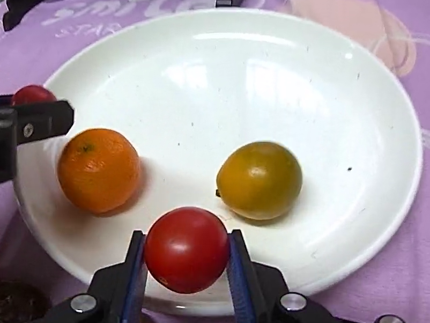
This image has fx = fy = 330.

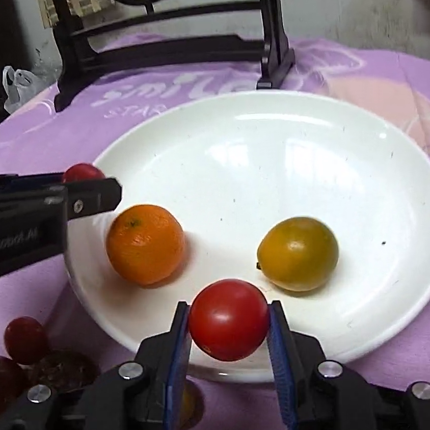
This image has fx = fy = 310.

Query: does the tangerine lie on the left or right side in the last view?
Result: left
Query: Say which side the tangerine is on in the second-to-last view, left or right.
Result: left
